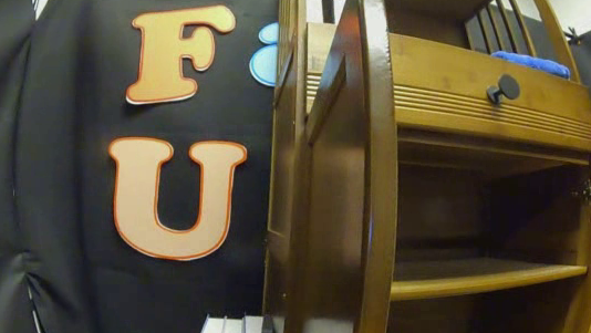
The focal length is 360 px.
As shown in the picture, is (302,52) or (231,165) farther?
(231,165)

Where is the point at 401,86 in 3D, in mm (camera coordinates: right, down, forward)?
(129, -109, 405)

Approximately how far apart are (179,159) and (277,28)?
0.431m

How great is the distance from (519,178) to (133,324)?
3.219 feet

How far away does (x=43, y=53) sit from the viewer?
0.686m

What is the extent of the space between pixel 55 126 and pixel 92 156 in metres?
0.125

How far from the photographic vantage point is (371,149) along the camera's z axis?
14.2cm

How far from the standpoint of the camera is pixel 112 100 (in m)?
0.740

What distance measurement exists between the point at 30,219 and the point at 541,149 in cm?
99.5

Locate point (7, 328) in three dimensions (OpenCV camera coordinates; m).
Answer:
(-0.585, 0.381, 0.475)

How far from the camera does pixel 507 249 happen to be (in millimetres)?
685

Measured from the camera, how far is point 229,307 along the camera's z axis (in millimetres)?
738

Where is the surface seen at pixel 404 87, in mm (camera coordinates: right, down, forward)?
(133, -107, 406)

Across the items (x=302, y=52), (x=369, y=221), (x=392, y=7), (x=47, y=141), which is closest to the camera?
(x=369, y=221)

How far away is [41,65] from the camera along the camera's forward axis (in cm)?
67.7

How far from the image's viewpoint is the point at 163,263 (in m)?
0.729

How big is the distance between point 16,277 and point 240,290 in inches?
20.27

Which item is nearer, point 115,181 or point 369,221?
point 369,221

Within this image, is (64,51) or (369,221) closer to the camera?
(369,221)

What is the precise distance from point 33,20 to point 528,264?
1.324m

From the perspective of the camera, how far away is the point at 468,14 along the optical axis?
2.777 feet

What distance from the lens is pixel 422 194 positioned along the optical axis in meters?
0.764

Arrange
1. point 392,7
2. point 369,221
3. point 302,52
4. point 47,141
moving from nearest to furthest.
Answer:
point 369,221, point 302,52, point 47,141, point 392,7
